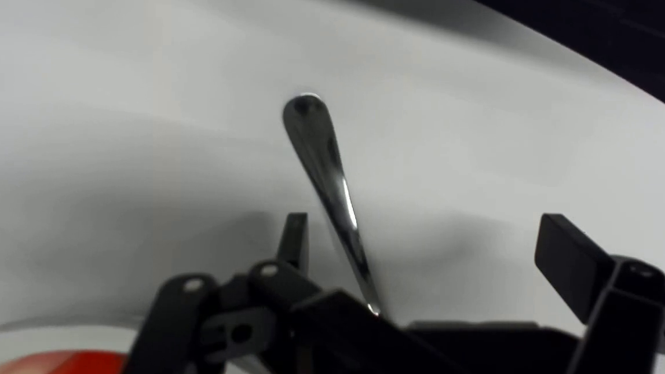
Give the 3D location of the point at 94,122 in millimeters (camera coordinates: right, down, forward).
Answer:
(-91, -25, 164)

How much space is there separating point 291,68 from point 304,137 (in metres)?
0.028

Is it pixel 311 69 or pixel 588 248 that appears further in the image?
pixel 311 69

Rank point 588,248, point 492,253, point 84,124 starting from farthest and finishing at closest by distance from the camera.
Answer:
point 492,253, point 84,124, point 588,248

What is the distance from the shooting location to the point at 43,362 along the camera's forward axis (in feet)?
0.542

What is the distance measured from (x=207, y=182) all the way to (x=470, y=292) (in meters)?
0.127

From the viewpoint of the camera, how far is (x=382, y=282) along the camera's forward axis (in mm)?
189

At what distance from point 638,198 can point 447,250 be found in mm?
95

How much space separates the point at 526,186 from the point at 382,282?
78 millimetres

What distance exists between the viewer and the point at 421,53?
0.174 meters

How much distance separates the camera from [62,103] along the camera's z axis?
162 mm

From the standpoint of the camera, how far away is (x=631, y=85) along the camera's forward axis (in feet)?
0.615

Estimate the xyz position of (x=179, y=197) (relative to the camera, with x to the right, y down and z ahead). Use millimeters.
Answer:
(-62, 4, 173)

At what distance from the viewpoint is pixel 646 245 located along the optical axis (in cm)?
20.3

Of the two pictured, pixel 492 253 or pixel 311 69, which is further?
pixel 492 253

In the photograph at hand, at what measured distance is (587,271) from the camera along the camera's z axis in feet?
0.417

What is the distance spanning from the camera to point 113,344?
0.584 feet

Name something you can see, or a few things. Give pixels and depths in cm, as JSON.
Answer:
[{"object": "spoon", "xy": [337, 197], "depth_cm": 18.0}]
